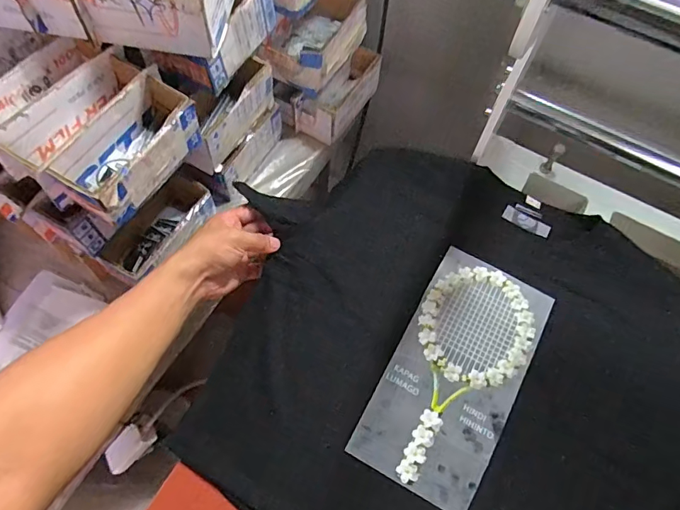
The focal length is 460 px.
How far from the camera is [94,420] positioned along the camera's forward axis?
1.131ft

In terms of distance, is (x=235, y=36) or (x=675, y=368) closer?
(x=675, y=368)

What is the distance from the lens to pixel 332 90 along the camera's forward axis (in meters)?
0.786

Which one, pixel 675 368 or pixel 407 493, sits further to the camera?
pixel 675 368

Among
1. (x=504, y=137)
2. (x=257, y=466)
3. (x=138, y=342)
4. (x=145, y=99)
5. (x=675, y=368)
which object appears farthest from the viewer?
(x=504, y=137)

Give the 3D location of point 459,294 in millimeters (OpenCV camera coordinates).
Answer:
(134, 44, 520)

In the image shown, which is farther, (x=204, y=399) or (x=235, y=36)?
(x=235, y=36)

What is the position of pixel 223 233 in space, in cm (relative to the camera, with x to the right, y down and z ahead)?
(-12.1, -2.2, 47.9)

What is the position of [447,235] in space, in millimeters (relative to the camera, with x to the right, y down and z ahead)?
(128, -23, 550)

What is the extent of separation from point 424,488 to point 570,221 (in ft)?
1.205

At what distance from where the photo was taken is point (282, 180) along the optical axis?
0.738 meters

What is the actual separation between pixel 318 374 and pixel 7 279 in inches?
19.90

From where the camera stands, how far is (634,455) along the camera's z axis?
1.443 ft

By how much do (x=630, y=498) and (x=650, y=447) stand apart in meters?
0.052

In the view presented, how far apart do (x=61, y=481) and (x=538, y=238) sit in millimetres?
535

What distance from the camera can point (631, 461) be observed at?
438 mm

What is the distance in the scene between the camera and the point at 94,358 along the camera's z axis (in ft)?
1.168

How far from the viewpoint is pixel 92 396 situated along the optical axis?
344 millimetres

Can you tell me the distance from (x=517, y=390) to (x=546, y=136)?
44.0 cm

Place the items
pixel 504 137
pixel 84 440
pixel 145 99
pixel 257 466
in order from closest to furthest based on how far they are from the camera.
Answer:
pixel 84 440 < pixel 257 466 < pixel 145 99 < pixel 504 137

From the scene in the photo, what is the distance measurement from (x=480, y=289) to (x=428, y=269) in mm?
63

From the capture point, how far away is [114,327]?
1.259 feet

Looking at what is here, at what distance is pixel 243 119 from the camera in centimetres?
63.7
